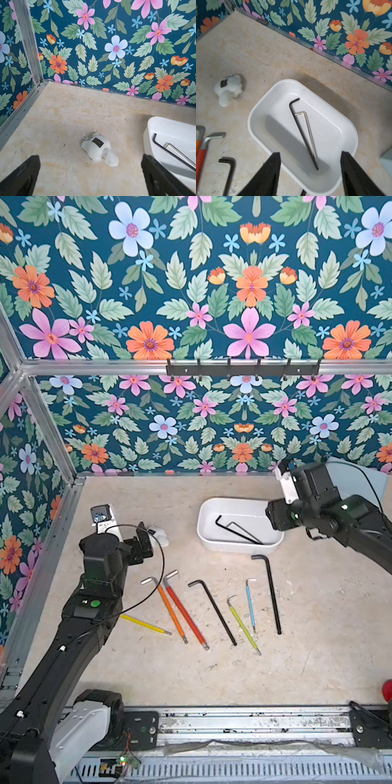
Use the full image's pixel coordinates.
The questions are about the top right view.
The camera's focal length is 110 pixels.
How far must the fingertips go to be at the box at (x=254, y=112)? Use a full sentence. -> From the end effector fingertips to the box at (x=254, y=112) it is 20.6 centimetres.
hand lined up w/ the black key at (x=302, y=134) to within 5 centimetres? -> nope
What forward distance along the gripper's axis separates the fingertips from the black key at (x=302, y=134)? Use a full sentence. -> The gripper's remaining advance to be level with the black key at (x=302, y=134) is 15.8 centimetres.
